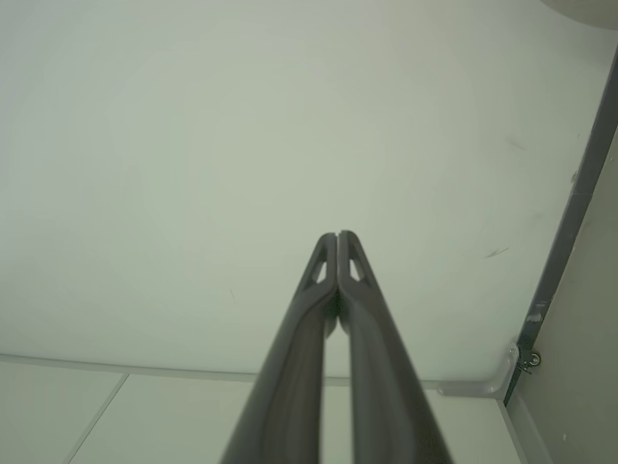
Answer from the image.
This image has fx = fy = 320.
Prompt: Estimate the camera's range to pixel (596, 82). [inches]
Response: Around 23.0in.

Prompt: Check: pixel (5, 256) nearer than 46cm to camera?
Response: No.

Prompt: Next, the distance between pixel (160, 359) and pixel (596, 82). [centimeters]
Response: Around 135.8cm.

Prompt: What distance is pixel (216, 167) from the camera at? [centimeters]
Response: Around 73.7cm.

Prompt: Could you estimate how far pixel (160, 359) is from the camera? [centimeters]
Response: Around 106.7cm.

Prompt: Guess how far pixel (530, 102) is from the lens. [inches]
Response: Around 24.2in.

